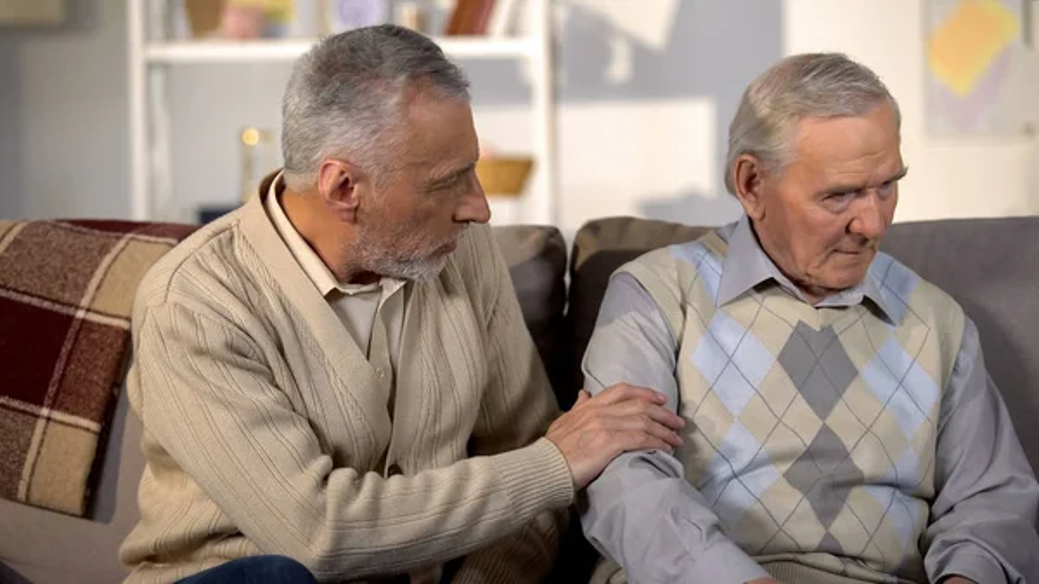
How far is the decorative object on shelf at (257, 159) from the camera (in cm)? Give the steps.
Edges: (246, 126), (246, 200)
Real size ≈ 20.7 cm
Size in the image = 200 - 126 = 74 px
Focal length ≈ 1460 px
Depth = focal length · real size / size in the image = 1460 · 20.7 / 74 = 408.4 cm
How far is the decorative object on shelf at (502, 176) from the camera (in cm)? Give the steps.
Edges: (476, 170), (533, 170)
Real size ≈ 14.6 cm
Size in the image = 533 - 476 = 57 px
Depth = focal length · real size / size in the image = 1460 · 14.6 / 57 = 374.0 cm
